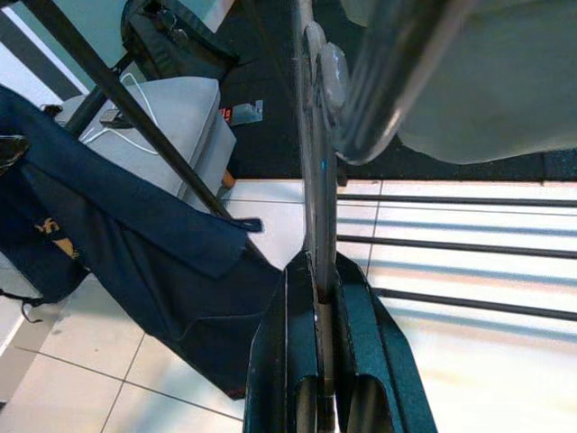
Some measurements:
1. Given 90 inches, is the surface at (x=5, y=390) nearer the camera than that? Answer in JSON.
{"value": true}
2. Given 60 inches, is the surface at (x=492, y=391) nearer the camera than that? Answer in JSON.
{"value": true}
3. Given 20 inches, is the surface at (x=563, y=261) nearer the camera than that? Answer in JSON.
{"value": false}
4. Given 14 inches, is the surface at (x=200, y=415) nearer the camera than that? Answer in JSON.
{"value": false}
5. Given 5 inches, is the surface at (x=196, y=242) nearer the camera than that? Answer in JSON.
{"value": false}
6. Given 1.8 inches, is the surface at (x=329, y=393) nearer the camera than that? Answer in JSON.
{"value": false}
